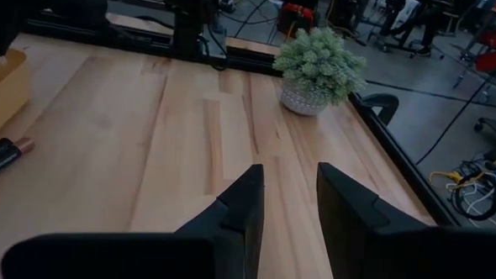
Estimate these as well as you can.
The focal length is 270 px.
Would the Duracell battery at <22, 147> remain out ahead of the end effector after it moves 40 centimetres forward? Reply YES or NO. NO
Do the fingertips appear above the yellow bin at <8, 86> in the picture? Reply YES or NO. NO
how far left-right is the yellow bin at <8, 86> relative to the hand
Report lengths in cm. left: 28.5
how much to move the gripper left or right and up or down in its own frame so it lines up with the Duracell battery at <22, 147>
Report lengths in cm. left: 26.1, then down: 6.4
